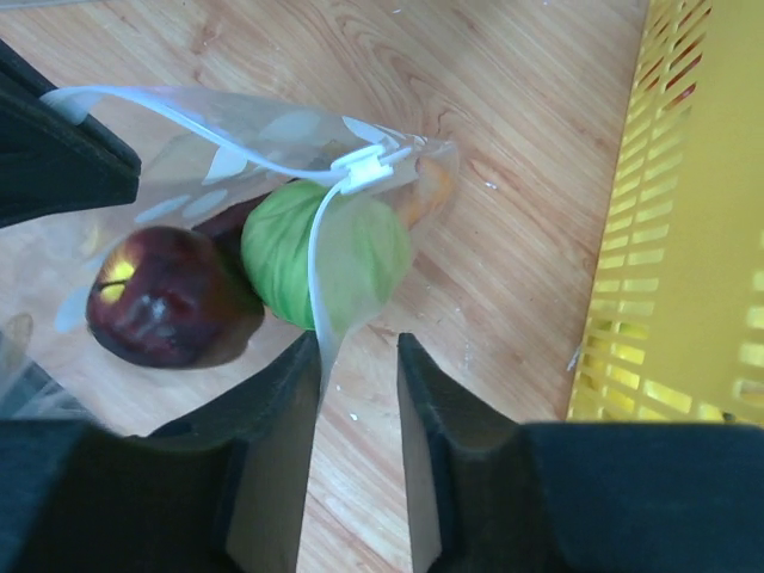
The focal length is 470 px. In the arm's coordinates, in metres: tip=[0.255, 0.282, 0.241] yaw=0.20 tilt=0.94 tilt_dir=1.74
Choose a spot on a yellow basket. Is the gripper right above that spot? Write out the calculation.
Yellow basket: at (672, 351)
Going straight down, the gripper lands at: (358, 327)
Gap right in the image ≈ 0.165 m
Gap up in the image ≈ -0.009 m
Image right, in the arm's axes = (cos(yaw), sin(yaw)) = (cos(0.20), sin(0.20)) = (0.980, 0.199)
Image up, in the arm's axes = (-sin(yaw), cos(yaw)) = (-0.199, 0.980)
Move = gap right · image right + gap up · image up = 0.165 · (0.980, 0.199) + (-0.009) · (-0.199, 0.980) = (0.163, 0.024) m
Goal = tip + move = (0.255, 0.282) + (0.163, 0.024) = (0.418, 0.306) m
Length of the move = √(0.163² + 0.024²) = 0.165 m
Lined up (within 0.02 m)? 0.165 ≥ 0.02, so no
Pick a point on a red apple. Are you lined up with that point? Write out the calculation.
Red apple: at (171, 305)
Going straight down, the gripper lands at: (358, 327)
Gap right in the image ≈ -0.088 m
Gap up in the image ≈ 0.014 m
Image right, in the arm's axes = (cos(yaw), sin(yaw)) = (cos(0.20), sin(0.20)) = (0.980, 0.199)
Image up, in the arm's axes = (-sin(yaw), cos(yaw)) = (-0.199, 0.980)
Move = gap right · image right + gap up · image up = -0.088 · (0.980, 0.199) + 0.014 · (-0.199, 0.980) = (-0.089, -0.004) m
Goal = tip + move = (0.255, 0.282) + (-0.089, -0.004) = (0.166, 0.278) m
Length of the move = √((-0.089)² + (-0.004)²) = 0.089 m
Lined up (within 0.02 m)? 0.089 ≥ 0.02, so no
